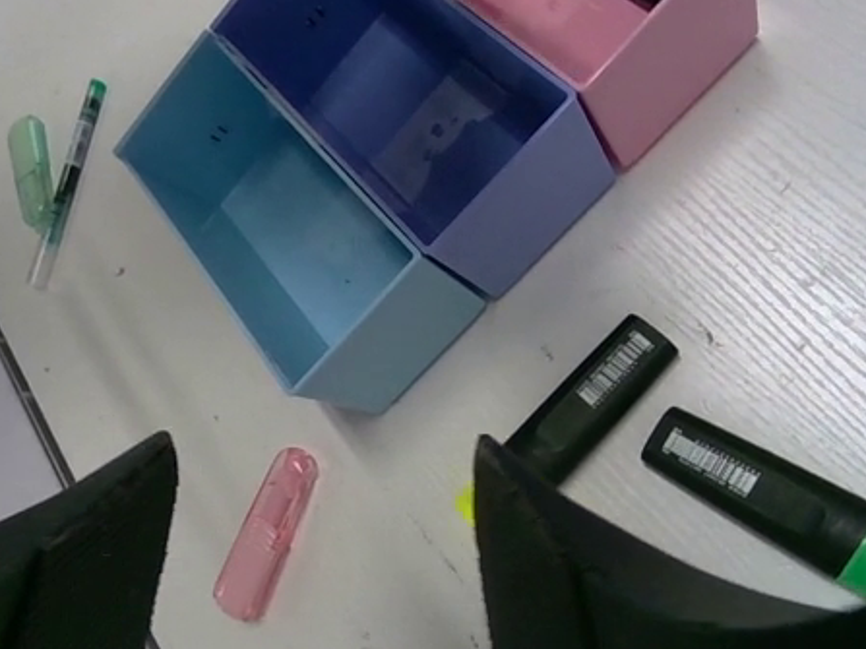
Which is closer: the pink stick, the yellow-capped highlighter at <591, 400>? Reply in plain English. Between the pink stick and the yellow-capped highlighter at <591, 400>, the lens is nearest to the yellow-capped highlighter.
From end to end, how long is the pink stick, in mm? Reply in plain English. Lengthwise, the pink stick comes in at around 87 mm.
Range to the green-capped highlighter at <791, 493>, in mm? Reply in plain English. The depth of the green-capped highlighter at <791, 493> is 250 mm.
